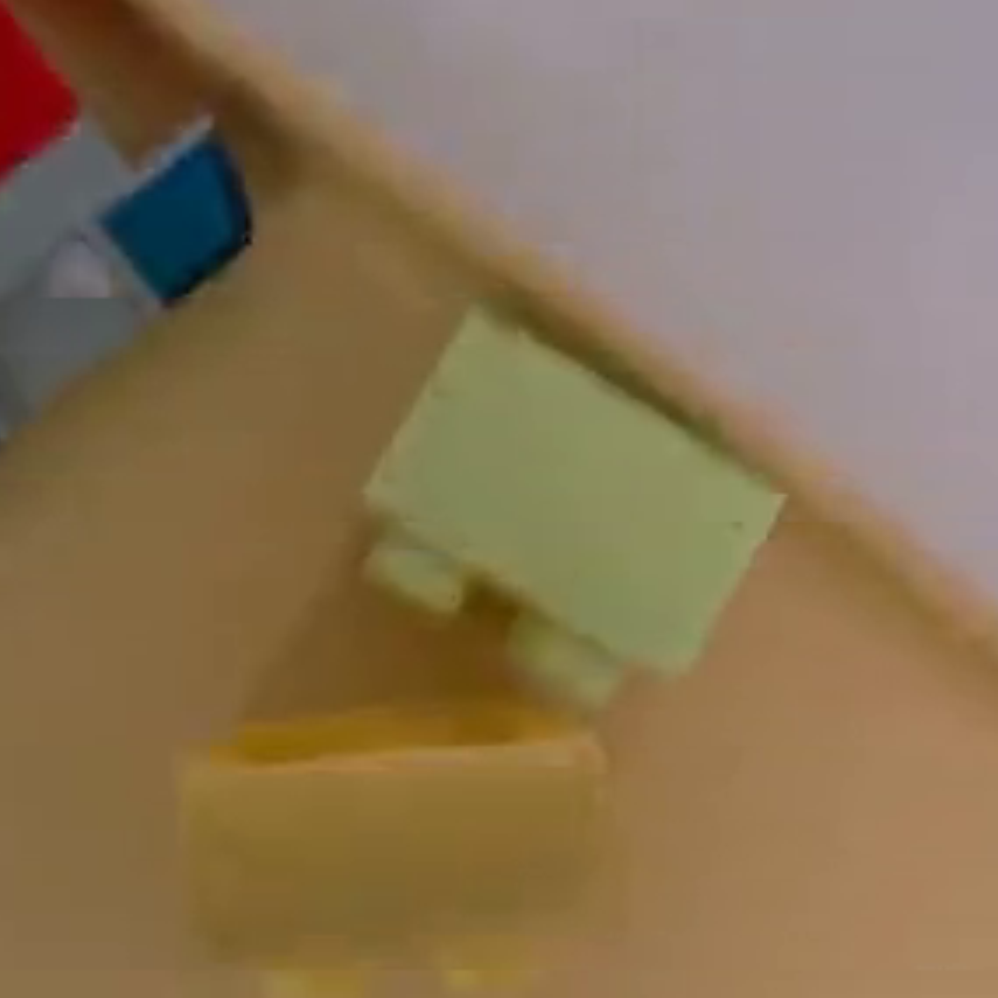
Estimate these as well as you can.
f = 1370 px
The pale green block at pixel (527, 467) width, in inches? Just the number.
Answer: 0.8
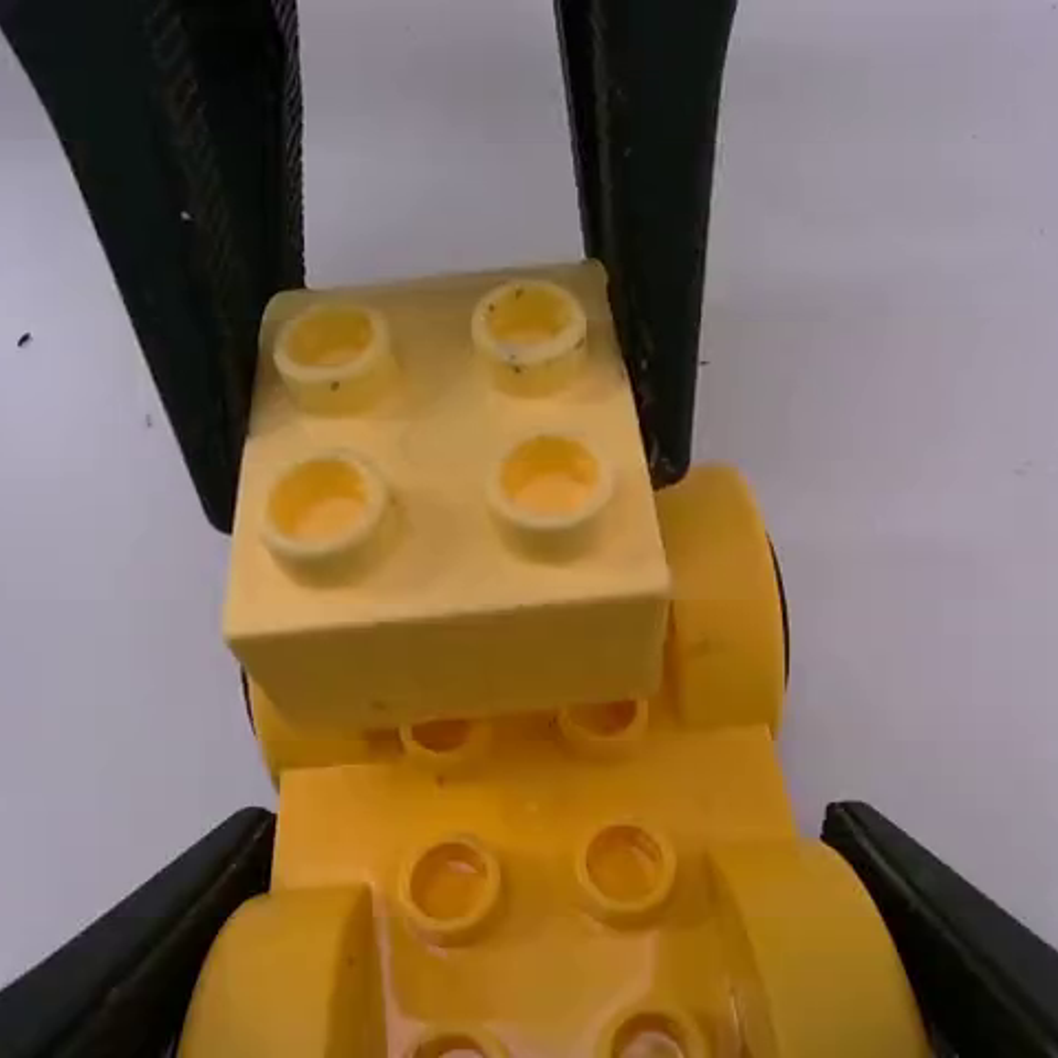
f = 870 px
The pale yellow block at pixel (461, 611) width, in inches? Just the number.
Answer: 1.2
